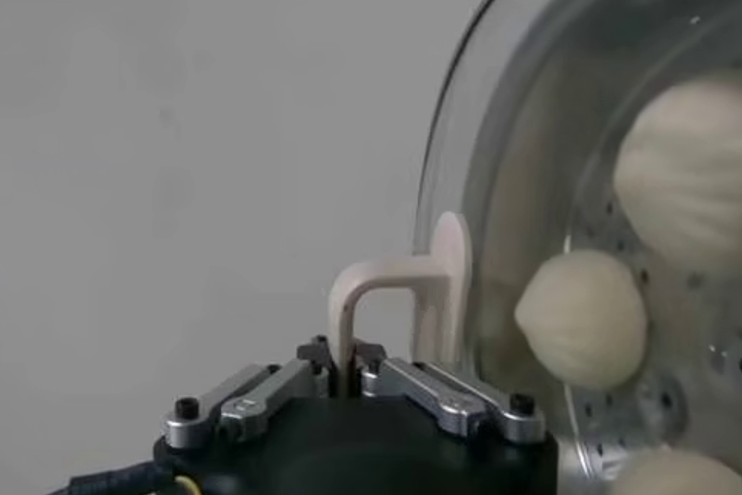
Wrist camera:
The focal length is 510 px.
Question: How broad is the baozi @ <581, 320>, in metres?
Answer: 0.063 metres

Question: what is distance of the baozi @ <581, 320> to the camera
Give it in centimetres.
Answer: 26.4 centimetres

